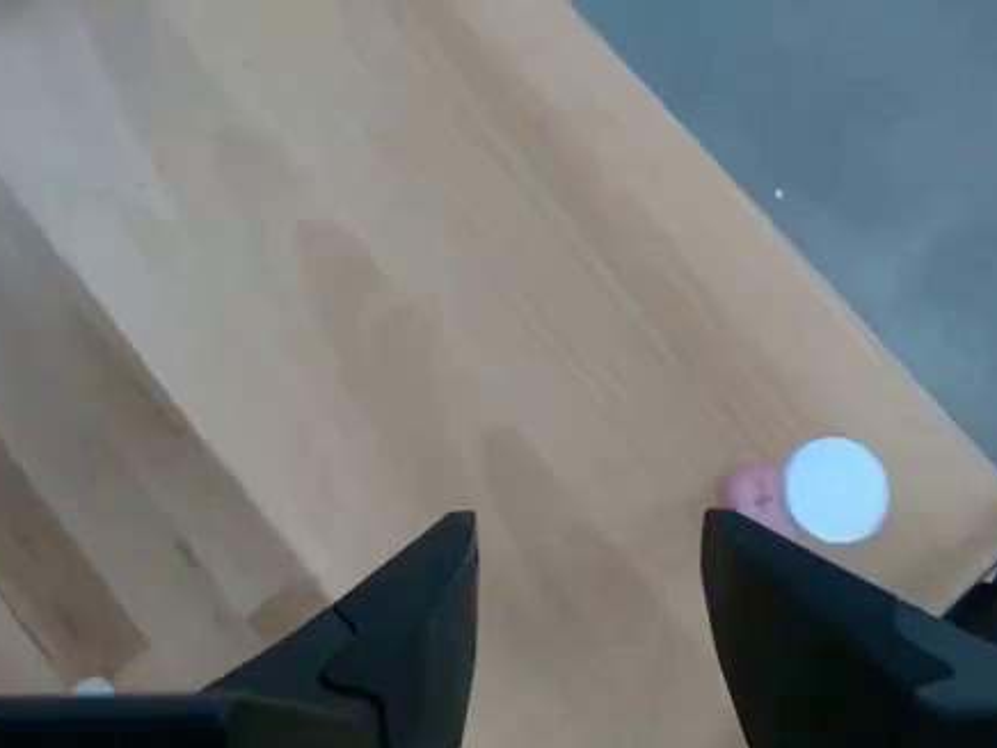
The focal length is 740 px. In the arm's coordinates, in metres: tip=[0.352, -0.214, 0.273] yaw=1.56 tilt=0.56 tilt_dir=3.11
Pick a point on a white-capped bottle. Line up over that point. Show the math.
White-capped bottle: pixel (826, 495)
Going straight down, the gripper lands at: (558, 552)
Offset right in the image ≈ 0.066 m
Offset up in the image ≈ 0.013 m
Image right, in the arm's axes = (cos(yaw), sin(yaw)) = (cos(1.56), sin(1.56)) = (0.011, 1.000)
Image up, in the arm's axes = (-sin(yaw), cos(yaw)) = (-1.000, 0.011)
Move = offset right * image right + offset up * image up = 0.066 * (0.011, 1.000) + 0.013 * (-1.000, 0.011) = (-0.012, 0.066) m
Goal = tip + move = (0.352, -0.214) + (-0.012, 0.066) = (0.340, -0.148) m
Length of the move = sqrt((-0.012)^2 + 0.066^2) = 0.067 m
Already lined up (within 0.02 m)? 0.067 >= 0.02, so no
